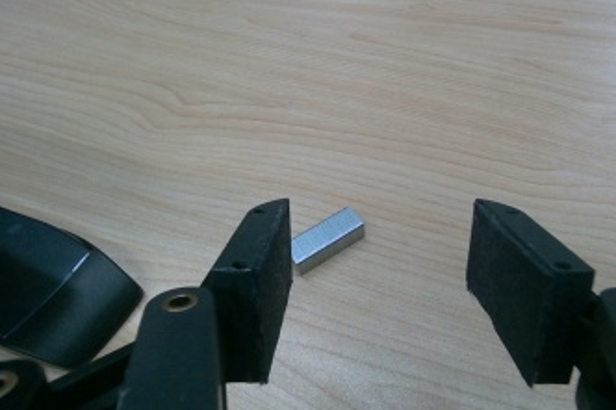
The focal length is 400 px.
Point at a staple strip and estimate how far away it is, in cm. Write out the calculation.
Pixel: (325, 238)
Edges: (315, 225), (334, 254)
Apparent size = √((334 − 315)² + (254 − 225)²) = 35 px
True size ≈ 1.5 cm
Distance from the camera = focal length × true size ÷ apparent size = 400 × 1.5 ÷ 35 = 17.1 cm
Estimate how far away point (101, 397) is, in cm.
6.1
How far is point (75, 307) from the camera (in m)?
0.16
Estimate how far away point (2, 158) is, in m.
0.24
